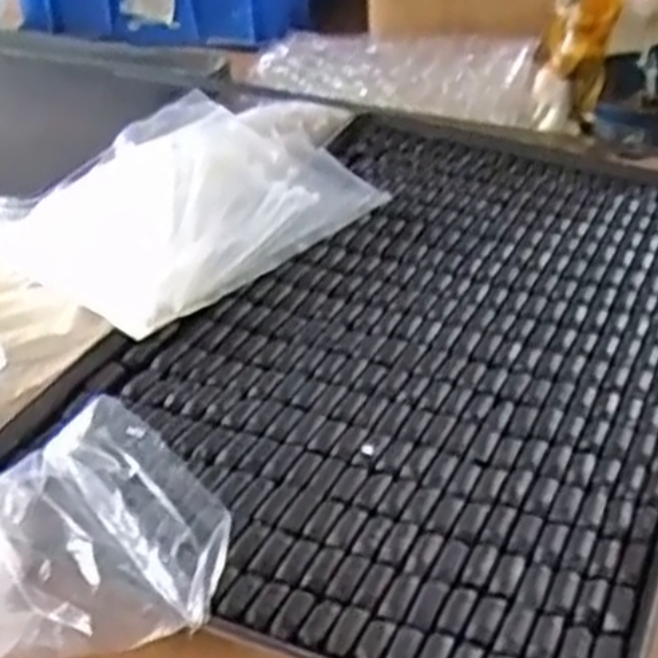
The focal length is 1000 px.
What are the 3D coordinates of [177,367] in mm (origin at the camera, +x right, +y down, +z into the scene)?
(-102, 25, 680)

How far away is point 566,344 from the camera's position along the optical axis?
2.265ft

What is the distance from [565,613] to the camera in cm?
50.3

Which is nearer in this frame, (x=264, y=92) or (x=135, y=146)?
(x=135, y=146)

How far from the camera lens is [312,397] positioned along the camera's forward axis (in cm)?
64.9

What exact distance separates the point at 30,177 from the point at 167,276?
15.97 inches

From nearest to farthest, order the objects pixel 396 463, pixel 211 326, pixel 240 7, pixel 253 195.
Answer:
pixel 396 463
pixel 211 326
pixel 253 195
pixel 240 7

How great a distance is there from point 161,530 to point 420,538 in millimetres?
140

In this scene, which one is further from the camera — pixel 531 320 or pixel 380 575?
pixel 531 320

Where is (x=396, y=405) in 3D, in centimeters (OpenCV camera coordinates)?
(4.3, 4.9, 63.6)

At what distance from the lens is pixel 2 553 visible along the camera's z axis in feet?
1.558

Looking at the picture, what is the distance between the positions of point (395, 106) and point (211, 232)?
0.401 metres

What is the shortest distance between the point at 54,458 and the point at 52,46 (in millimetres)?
890

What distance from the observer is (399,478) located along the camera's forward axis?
586mm

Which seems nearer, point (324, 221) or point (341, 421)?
point (341, 421)

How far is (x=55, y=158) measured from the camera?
1059mm

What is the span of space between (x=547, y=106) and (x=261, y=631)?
2.447ft

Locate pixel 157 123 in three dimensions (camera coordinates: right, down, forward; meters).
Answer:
(-0.154, -0.184, 0.902)

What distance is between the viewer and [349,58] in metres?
1.164

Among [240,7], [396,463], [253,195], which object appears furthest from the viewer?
[240,7]

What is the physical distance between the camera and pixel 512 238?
81.0 centimetres

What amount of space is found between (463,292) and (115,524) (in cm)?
35.3

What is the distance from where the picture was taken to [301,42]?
1.201m
